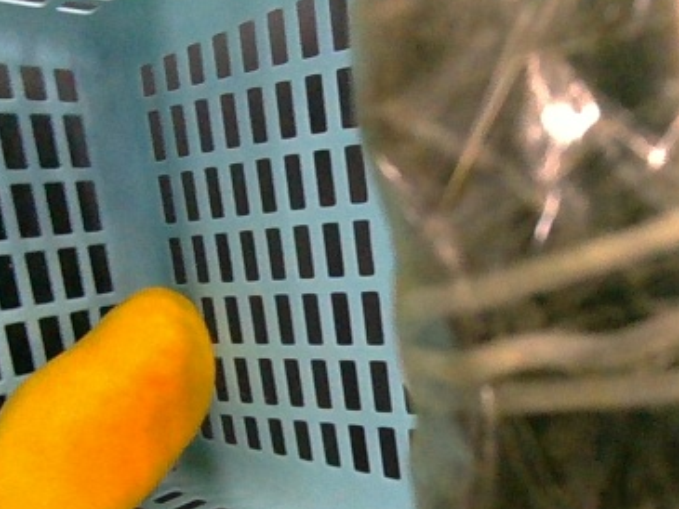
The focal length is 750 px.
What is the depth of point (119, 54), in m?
0.306
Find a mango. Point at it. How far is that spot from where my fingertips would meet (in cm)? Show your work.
Where the fingertips would meet: at (508, 502), depth ≈ 10.2 cm
Mango: at (95, 426), depth ≈ 28.1 cm
Ahead = object depth - fingertip depth = 28.1 - 10.2 = 17.9 cm
Right of the fingertips ≈ -13.9 cm
Down from the fingertips ≈ 0.4 cm
Straight-line distance = √(ahead² + right² + down²) = √(17.9² + (-13.9)² + 0.4²) = 22.7 cm
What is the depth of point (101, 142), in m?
0.318
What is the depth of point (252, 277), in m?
0.308
